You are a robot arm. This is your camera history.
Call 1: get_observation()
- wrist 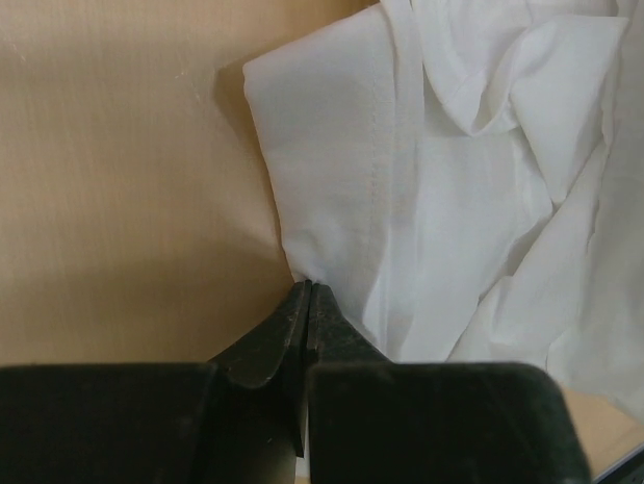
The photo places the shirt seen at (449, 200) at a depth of one hundred sixty-two millimetres.
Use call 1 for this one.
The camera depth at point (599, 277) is two hundred four millimetres.
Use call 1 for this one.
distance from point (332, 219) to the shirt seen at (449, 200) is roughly fifty-five millimetres
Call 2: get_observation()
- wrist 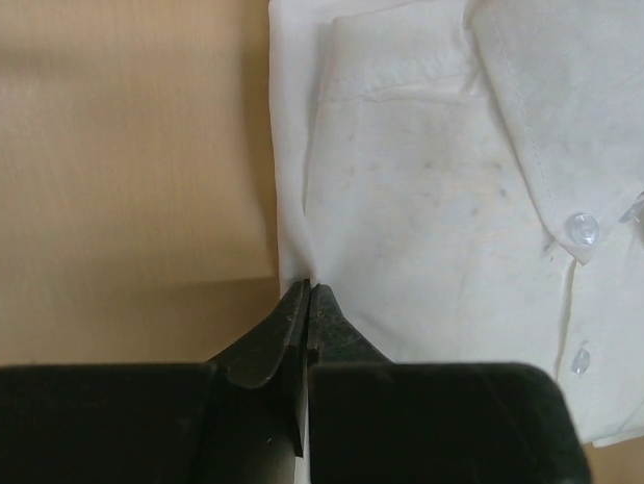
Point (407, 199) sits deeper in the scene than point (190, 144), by twenty-six millimetres.
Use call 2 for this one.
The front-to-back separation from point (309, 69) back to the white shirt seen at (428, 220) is twenty-five millimetres.
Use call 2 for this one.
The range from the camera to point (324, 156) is one hundred thirty-four millimetres.
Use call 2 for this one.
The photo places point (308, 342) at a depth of ninety-one millimetres.
